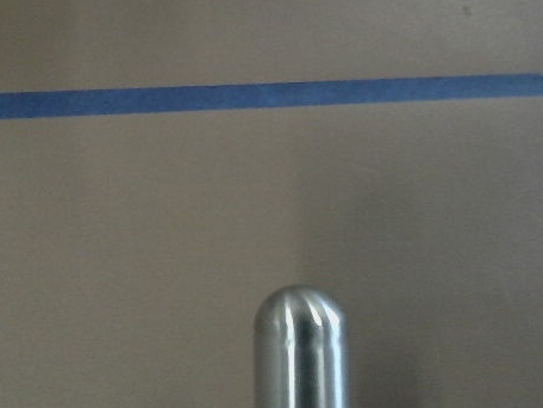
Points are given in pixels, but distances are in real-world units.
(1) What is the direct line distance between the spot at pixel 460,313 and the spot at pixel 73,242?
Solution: roughly 6 in
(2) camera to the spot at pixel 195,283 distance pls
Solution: roughly 8 in
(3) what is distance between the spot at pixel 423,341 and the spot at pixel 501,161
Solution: roughly 3 in
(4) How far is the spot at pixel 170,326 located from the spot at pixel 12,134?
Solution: roughly 4 in
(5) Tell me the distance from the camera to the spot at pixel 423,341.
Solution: roughly 8 in
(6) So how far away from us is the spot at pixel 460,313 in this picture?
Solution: roughly 8 in
